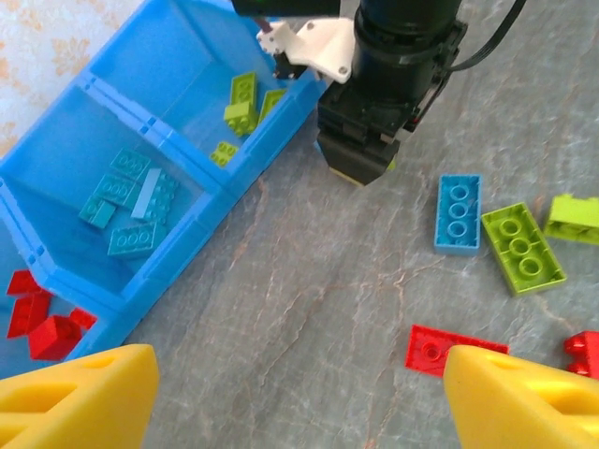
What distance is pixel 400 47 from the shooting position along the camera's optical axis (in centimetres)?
21.5

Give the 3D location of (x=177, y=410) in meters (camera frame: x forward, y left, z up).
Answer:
(0.340, 0.109, -0.172)

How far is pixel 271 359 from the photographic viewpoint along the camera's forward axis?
0.326 meters

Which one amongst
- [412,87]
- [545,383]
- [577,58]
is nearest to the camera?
[545,383]

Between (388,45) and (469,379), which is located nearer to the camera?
(469,379)

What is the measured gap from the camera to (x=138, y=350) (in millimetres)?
85

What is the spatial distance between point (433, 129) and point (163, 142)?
25.3 cm

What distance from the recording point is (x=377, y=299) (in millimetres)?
312

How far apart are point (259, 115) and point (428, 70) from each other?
0.803 feet

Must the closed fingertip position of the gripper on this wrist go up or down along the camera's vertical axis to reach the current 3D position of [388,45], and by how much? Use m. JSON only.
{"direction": "up", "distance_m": 0.141}

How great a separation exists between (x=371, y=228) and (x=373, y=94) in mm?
128

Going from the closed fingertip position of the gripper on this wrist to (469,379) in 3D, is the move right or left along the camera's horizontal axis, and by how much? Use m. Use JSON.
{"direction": "right", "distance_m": 0.038}

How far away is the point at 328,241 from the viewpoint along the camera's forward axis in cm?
35.0

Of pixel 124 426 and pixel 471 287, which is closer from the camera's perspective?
pixel 124 426

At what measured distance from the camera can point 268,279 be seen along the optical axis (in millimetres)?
358

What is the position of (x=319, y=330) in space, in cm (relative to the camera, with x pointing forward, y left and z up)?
(32.0, -2.1, -9.2)

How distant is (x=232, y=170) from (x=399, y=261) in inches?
6.93

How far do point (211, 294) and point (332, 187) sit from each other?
164 mm

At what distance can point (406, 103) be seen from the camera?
0.828ft

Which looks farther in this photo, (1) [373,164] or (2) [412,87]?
(1) [373,164]

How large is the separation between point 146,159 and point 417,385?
0.390m

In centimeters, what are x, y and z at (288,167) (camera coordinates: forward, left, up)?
(40.2, 0.7, 6.3)

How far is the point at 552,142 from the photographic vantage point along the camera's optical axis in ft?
1.012

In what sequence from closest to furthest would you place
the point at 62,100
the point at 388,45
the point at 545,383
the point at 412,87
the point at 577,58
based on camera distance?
the point at 545,383 < the point at 388,45 < the point at 412,87 < the point at 577,58 < the point at 62,100

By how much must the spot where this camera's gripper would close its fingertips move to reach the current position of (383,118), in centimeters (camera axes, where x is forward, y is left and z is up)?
(15.9, -5.9, 10.8)

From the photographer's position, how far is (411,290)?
30.5 cm

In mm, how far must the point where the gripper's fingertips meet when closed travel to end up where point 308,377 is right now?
234
